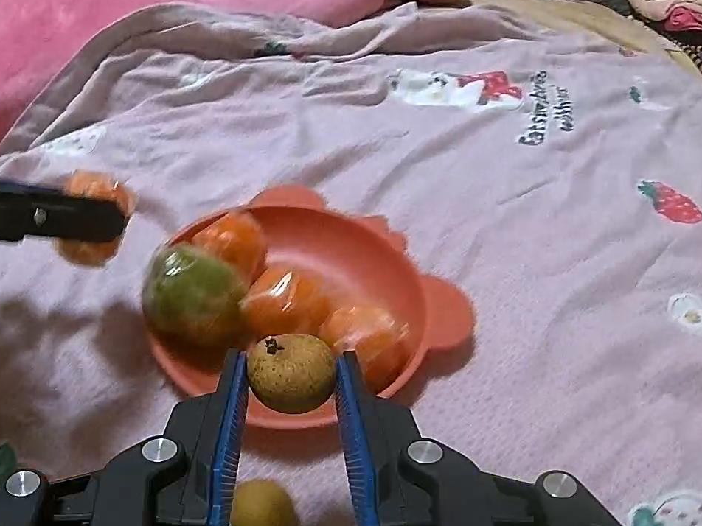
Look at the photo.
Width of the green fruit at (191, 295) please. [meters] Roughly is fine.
Approximately 0.05m.

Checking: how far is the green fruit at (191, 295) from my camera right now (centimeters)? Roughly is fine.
Close to 20cm.

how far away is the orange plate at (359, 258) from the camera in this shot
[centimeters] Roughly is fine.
Close to 25cm.

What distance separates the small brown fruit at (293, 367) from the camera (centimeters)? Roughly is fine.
11cm from the camera.

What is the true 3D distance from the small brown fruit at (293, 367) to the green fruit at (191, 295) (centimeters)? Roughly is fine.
I'd say 10cm.

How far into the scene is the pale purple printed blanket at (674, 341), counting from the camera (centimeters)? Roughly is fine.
17cm, roughly.

